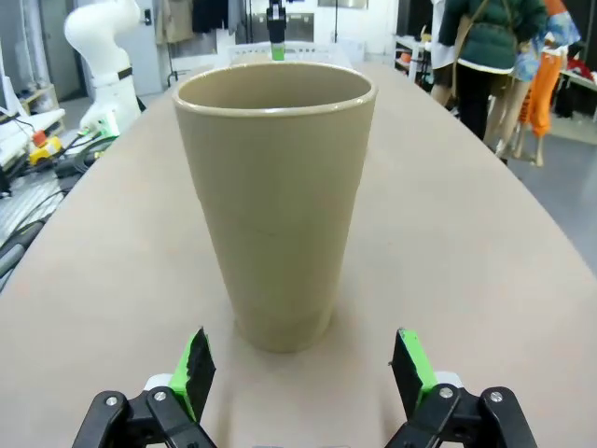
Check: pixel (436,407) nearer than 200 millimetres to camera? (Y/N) Y
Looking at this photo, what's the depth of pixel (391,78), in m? The depth is 0.759 metres.
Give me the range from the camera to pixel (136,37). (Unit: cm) About 298.8 centimetres.
